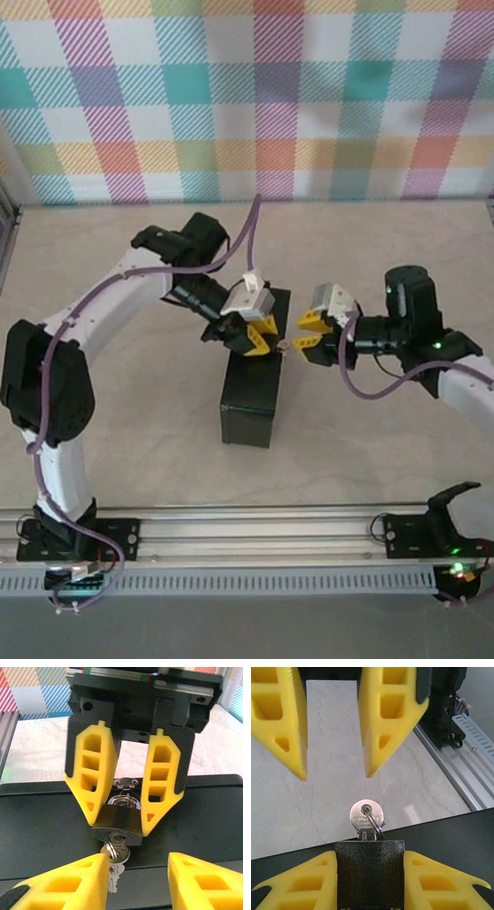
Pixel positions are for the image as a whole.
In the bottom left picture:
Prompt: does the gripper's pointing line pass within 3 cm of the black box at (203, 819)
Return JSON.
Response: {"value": false}

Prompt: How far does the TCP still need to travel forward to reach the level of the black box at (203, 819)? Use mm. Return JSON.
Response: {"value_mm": 68}

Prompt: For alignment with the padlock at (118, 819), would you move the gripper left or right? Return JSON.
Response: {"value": "left"}

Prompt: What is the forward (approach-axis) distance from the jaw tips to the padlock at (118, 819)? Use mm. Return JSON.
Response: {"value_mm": 37}

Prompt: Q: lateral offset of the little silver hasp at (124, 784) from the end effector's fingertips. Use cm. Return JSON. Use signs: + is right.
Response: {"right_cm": -1.1}

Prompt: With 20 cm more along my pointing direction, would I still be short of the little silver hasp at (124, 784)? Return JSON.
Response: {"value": false}

